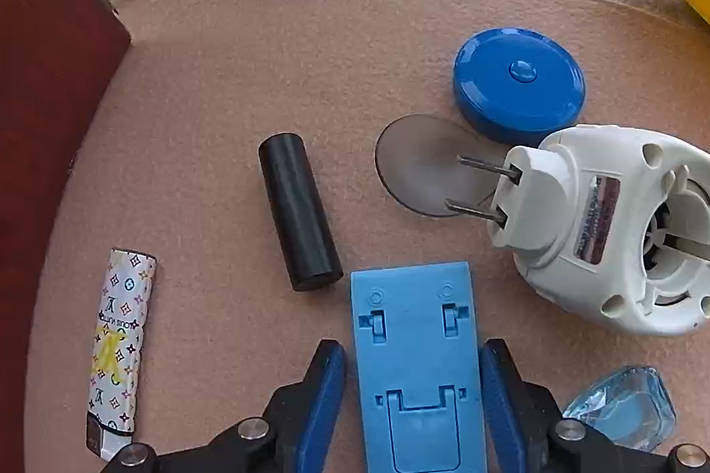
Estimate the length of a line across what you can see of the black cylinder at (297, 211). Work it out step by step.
Physical size ~ 1.6 cm
Edge pixels: (273, 219), (322, 204)
Size in the image = sqrt((322 - 273)**2 + (219 - 204)**2) = 51 px
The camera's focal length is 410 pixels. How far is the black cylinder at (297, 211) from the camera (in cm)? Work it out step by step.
Distance from the camera = focal length * physical size / size in the image = 410 * 1.6 / 51 = 12.9 cm
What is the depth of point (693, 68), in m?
0.154
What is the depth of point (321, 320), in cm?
13.0
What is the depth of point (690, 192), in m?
0.087
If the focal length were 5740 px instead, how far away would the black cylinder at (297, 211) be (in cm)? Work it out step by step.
Distance from the camera = focal length * physical size / size in the image = 5740 * 1.6 / 51 = 180.1 cm
